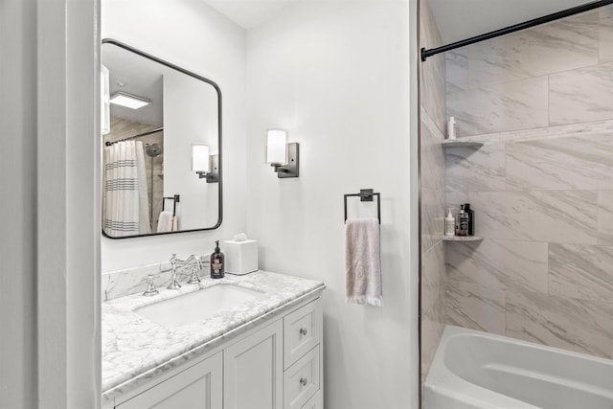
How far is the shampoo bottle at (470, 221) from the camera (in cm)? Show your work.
Edge pixels: (468, 203), (472, 235)
Actual size ~ 23.1 cm
Size in pixels = sqrt((472 - 468)**2 + (235 - 203)**2) = 32 px
Focal length ~ 300 px
Depth = focal length * actual size / size in pixels = 300 * 23.1 / 32 = 216.6 cm
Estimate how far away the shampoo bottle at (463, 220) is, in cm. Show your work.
Edge pixels: (463, 204), (463, 236)
Actual size ~ 22.2 cm
Size in pixels = 236 - 204 = 32 px
Depth = focal length * actual size / size in pixels = 300 * 22.2 / 32 = 208.1 cm
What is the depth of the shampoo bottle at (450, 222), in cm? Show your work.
Edge pixels: (449, 208), (449, 236)
Actual size ~ 19.8 cm
Size in pixels = 236 - 208 = 28 px
Depth = focal length * actual size / size in pixels = 300 * 19.8 / 28 = 212.1 cm
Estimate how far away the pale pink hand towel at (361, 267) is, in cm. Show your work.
Edge pixels: (363, 218), (363, 304)
Actual size ~ 38.8 cm
Size in pixels = 304 - 218 = 86 px
Depth = focal length * actual size / size in pixels = 300 * 38.8 / 86 = 135.3 cm
